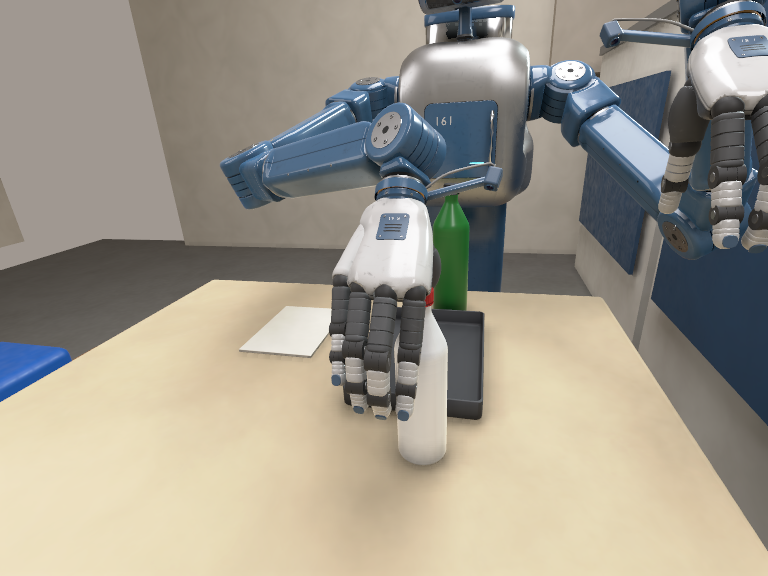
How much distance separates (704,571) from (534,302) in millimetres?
652

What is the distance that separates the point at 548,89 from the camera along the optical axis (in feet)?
3.234

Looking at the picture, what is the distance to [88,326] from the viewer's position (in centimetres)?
299.8

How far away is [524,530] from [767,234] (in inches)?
14.89

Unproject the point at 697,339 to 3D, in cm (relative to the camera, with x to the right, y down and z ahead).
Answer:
(116.3, 19.1, 150.8)

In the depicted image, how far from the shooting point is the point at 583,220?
10.849ft

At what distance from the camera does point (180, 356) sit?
833 mm

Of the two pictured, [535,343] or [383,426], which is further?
[535,343]

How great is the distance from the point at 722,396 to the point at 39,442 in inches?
73.77

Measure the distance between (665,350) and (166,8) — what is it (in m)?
5.163

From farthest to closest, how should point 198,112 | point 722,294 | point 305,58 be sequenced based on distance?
point 198,112 > point 305,58 > point 722,294

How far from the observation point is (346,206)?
14.517 feet

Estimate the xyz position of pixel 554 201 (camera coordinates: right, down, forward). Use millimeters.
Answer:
(1644, -834, 3922)

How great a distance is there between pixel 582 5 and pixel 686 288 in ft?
8.839

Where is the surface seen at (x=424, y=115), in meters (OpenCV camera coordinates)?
(0.102, -0.436, 1.028)

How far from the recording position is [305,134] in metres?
0.897

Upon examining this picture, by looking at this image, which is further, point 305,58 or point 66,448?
point 305,58

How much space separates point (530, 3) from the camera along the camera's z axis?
133.82 inches

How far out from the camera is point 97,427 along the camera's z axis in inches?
25.13

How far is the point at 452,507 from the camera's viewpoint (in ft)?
1.564

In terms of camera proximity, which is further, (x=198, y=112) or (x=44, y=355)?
(x=198, y=112)

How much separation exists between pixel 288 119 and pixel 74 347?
2836mm

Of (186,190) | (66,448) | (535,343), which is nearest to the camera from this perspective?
(66,448)
